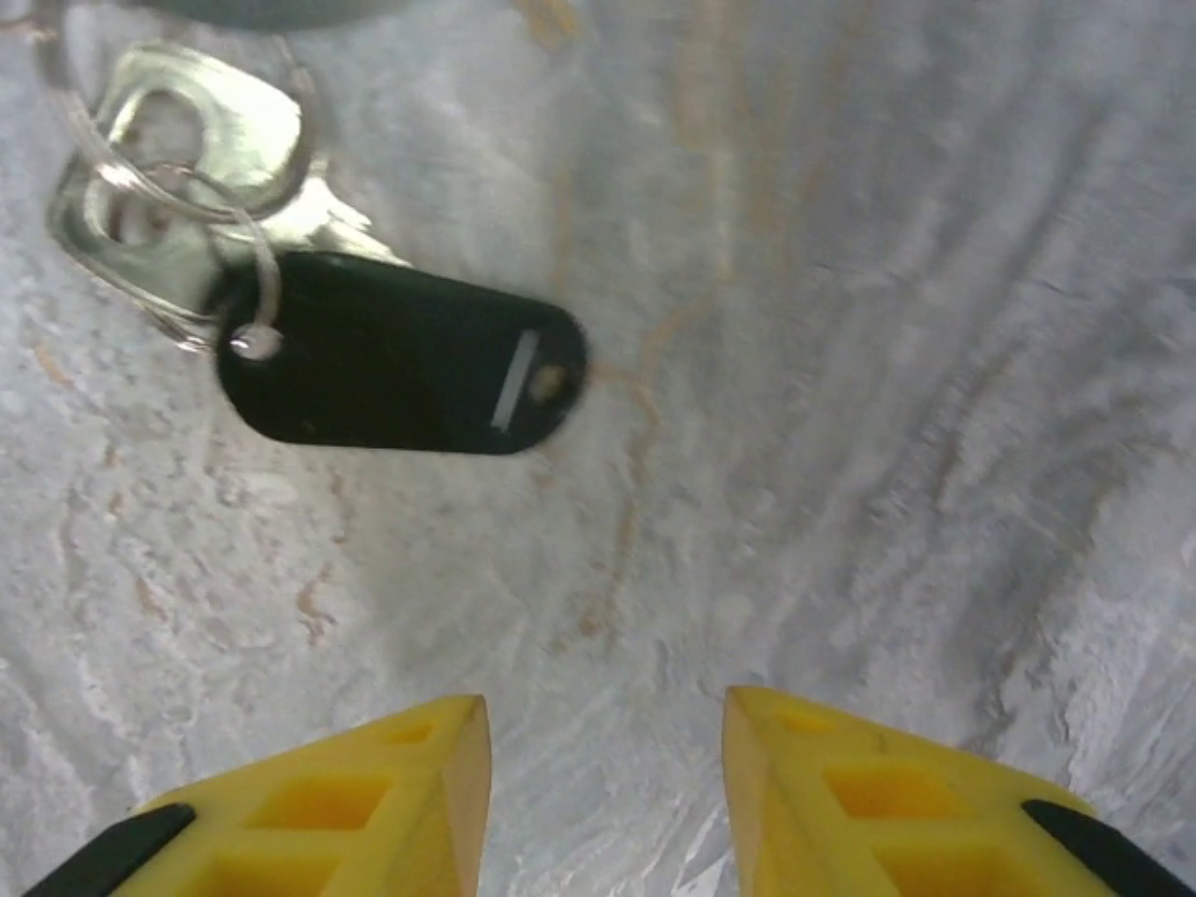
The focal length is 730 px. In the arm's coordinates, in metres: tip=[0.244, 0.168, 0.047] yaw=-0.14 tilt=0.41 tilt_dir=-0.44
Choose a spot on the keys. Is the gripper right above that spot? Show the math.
Keys: pixel (395, 361)
Spot straight below the gripper: (525, 564)
Offset right in the image ≈ -0.015 m
Offset up in the image ≈ 0.043 m
Image right, in the arm's axes = (cos(yaw), sin(yaw)) = (cos(-0.14), sin(-0.14)) = (0.990, -0.140)
Image up, in the arm's axes = (-sin(yaw), cos(yaw)) = (0.140, 0.990)
Move = offset right * image right + offset up * image up = -0.015 * (0.990, -0.140) + 0.043 * (0.140, 0.990) = (-0.009, 0.045) m
Goal = tip + move = (0.244, 0.168) + (-0.009, 0.045) = (0.235, 0.213) m
Distance to move = sqrt((-0.009)^2 + 0.045^2) = 0.046 m
Lined up (within 0.02 m)? 0.046 >= 0.02, so no
